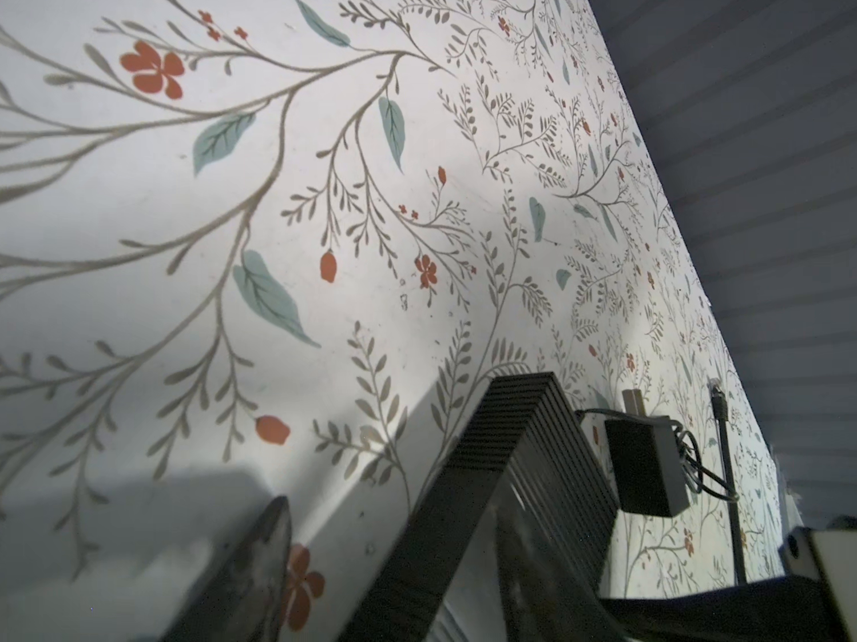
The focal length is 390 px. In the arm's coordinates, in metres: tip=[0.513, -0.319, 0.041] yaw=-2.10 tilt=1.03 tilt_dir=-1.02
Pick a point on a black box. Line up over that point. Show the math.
Black box: at (649, 471)
Spot straight below the gripper: (340, 514)
Offset right in the image ≈ 0.192 m
Offset up in the image ≈ 0.008 m
Image right, in the arm's axes = (cos(yaw), sin(yaw)) = (cos(-2.10), sin(-2.10)) = (-0.505, -0.863)
Image up, in the arm's axes = (-sin(yaw), cos(yaw)) = (0.863, -0.505)
Move = offset right · image right + offset up · image up = 0.192 · (-0.505, -0.863) + 0.008 · (0.863, -0.505) = (-0.090, -0.170) m
New position = tip + move = (0.513, -0.319) + (-0.090, -0.170) = (0.423, -0.489) m
Distance to move = √((-0.090)² + (-0.170)²) = 0.192 m
Lined up to begin with (within 0.02 m)? 0.192 ≥ 0.02, so no
